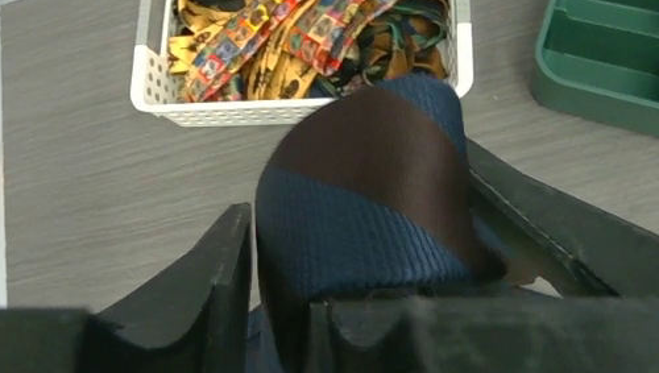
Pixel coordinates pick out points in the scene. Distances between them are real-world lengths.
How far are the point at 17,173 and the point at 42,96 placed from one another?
0.090 meters

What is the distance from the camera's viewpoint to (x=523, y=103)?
0.530 metres

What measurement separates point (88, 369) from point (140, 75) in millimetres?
507

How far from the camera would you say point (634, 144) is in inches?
20.08

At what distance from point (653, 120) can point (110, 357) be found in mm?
505

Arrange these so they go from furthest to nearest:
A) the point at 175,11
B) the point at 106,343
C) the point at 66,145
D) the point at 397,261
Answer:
the point at 66,145
the point at 175,11
the point at 397,261
the point at 106,343

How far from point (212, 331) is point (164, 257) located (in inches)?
19.97

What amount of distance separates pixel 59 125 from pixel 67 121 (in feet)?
0.034

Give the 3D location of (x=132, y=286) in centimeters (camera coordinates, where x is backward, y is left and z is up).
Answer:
(-55.5, 19.5, -9.9)

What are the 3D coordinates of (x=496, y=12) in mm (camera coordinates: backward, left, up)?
(-550, -159, 167)

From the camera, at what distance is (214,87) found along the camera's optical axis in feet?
1.715

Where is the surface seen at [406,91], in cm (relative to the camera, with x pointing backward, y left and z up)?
(-11.1, -1.5, 1.9)

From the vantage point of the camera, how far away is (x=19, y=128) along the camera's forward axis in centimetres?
60.9

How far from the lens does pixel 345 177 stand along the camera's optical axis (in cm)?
10.4

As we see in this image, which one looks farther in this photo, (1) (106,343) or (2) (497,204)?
(2) (497,204)

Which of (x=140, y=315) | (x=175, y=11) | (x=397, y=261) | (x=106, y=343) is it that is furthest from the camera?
(x=175, y=11)

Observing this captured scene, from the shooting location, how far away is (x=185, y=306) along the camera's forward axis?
0.080 m

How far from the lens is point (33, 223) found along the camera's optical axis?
0.585 metres

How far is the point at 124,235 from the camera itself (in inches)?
22.29

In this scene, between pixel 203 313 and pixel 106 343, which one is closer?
pixel 106 343

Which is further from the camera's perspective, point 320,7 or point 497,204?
point 320,7

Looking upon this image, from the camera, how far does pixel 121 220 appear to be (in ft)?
1.869

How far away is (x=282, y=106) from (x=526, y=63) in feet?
0.762
